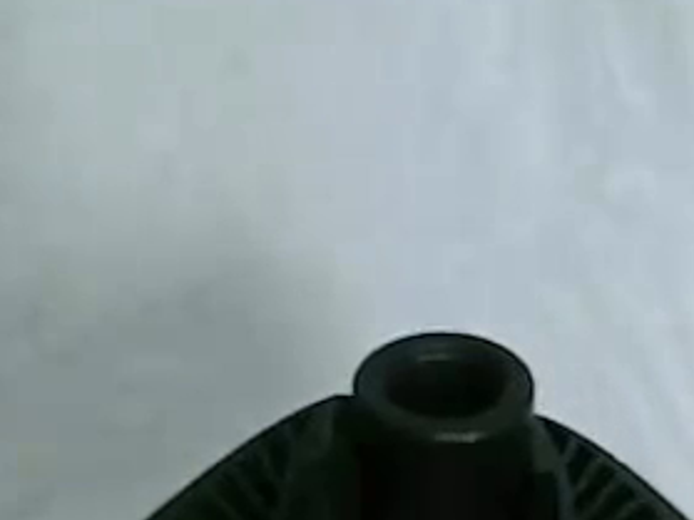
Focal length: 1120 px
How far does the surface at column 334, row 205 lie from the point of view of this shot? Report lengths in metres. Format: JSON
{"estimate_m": 0.187}

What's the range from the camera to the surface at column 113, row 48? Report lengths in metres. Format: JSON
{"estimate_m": 0.194}

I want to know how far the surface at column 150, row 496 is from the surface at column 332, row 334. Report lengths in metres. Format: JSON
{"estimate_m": 0.041}

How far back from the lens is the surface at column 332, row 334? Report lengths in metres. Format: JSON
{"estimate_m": 0.187}

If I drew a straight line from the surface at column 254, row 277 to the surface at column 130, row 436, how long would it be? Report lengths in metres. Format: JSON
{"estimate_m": 0.034}

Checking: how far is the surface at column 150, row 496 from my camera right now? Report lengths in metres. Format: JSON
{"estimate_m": 0.192}

